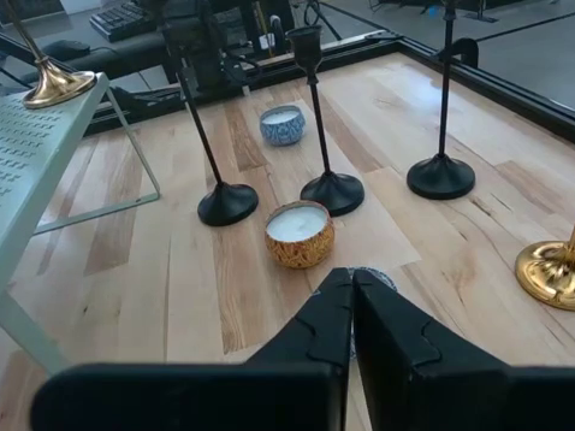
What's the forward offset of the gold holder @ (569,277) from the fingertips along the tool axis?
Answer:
0.144 m
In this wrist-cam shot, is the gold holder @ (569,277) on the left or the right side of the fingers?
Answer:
right
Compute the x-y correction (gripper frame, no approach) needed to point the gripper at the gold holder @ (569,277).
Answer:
0.168 m to the right, 0.078 m down
